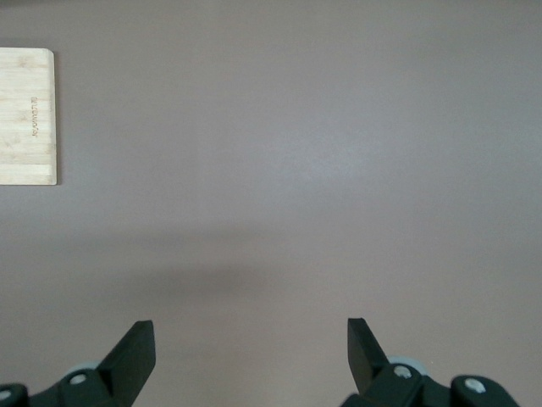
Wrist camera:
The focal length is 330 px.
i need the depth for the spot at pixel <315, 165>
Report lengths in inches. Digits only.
23.8
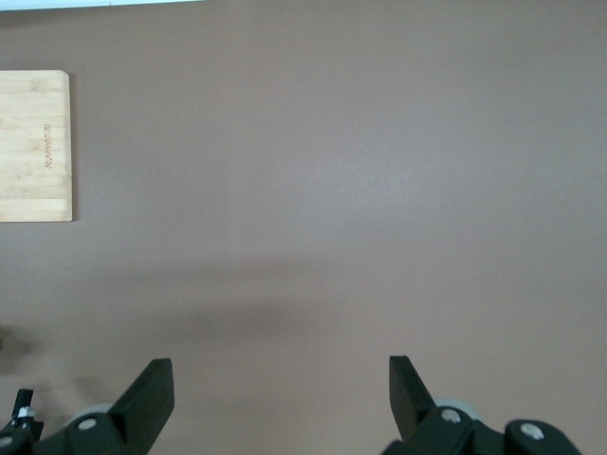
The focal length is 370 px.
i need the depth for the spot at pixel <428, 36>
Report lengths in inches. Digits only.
22.7
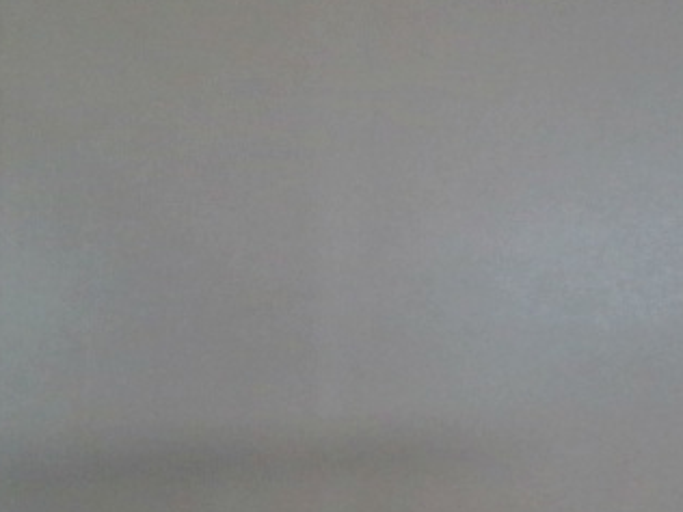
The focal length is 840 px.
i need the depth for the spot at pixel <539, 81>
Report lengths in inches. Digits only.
23.4
